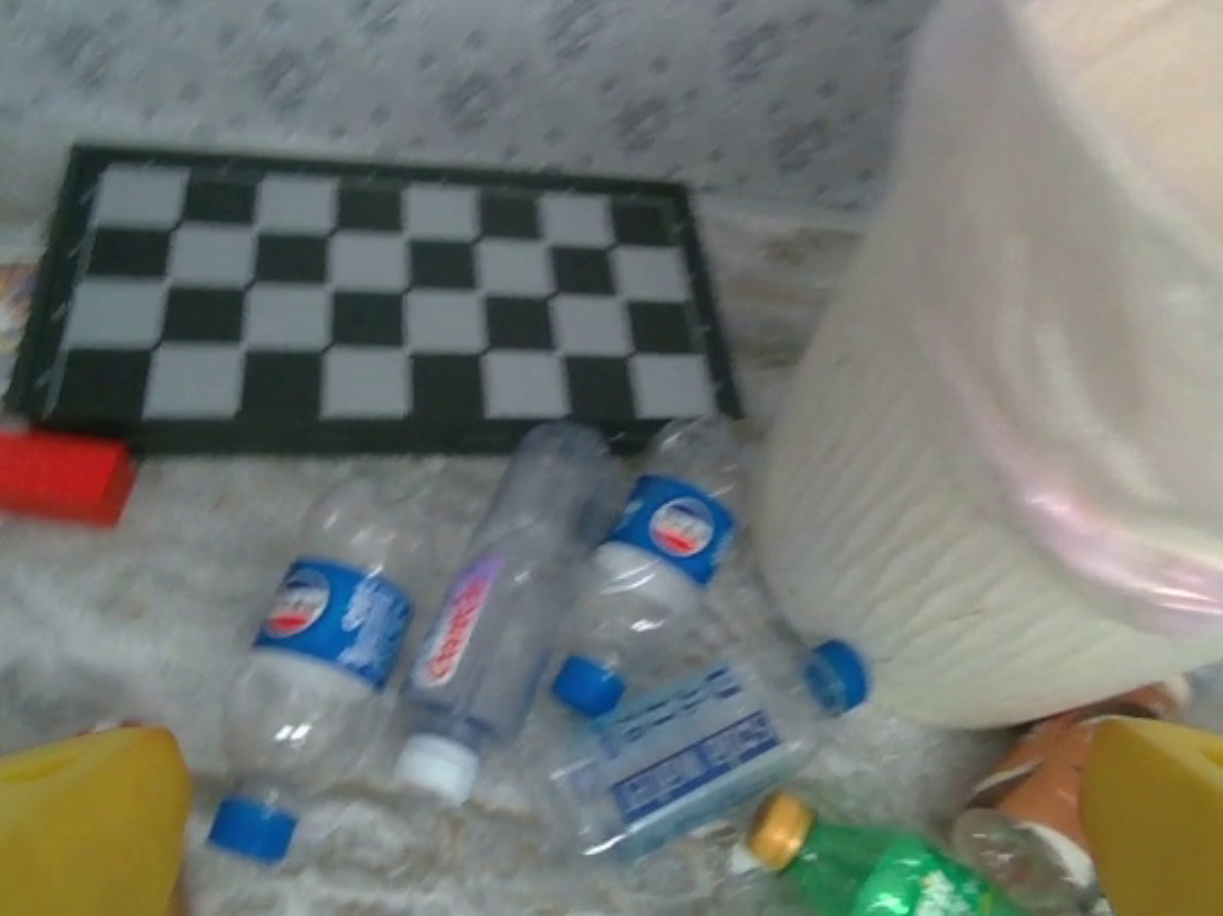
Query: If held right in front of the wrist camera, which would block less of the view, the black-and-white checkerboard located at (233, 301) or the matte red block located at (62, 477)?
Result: the matte red block
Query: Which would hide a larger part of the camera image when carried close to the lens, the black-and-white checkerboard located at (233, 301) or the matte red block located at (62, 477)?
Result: the black-and-white checkerboard
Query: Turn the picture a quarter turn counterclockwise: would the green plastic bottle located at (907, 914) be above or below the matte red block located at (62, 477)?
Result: above
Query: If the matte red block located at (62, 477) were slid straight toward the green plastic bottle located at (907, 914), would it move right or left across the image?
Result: right
